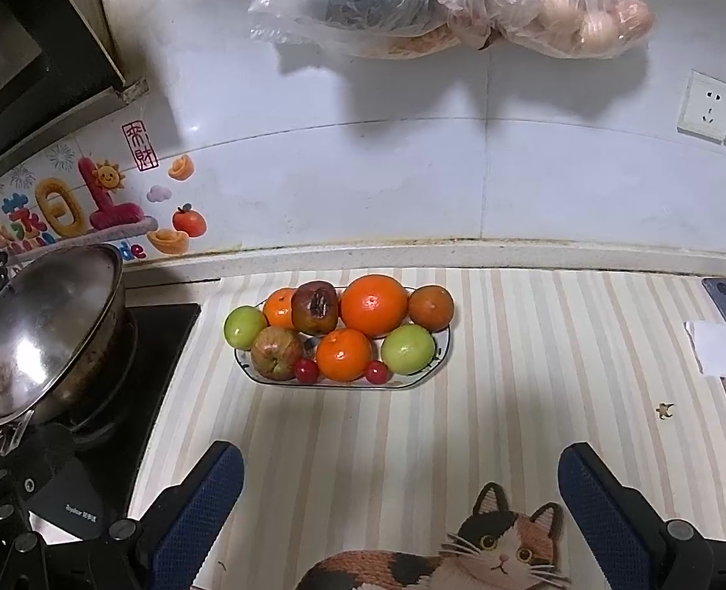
(1) Need depth of the cream striped mat seen at [530, 411] from the camera. Use m. Reply in plain English.
Solution: Its depth is about 0.402m.
(2) Need depth of the fruits seen at [342, 328] from the camera. Use m. Reply in plain English.
Solution: Its depth is about 0.472m.
(3) Need depth of the white paper slip seen at [716, 348] from the camera. Use m. Reply in plain English.
Solution: Its depth is about 0.399m.
(4) Need depth of the plate seen at [441, 357] from the camera. Use m. Reply in plain English.
Solution: Its depth is about 0.439m.
(5) Need depth of pixel [376, 69] from the camera. Use m. Reply in plain English.
Solution: Its depth is about 0.396m.
(6) Need depth of pixel [184, 170] from the camera. Use m. Reply in plain English.
Solution: Its depth is about 0.512m.
(7) At what distance from the camera does pixel [98, 342] appear? Use m. Reply in plain English.
Solution: About 0.394m.
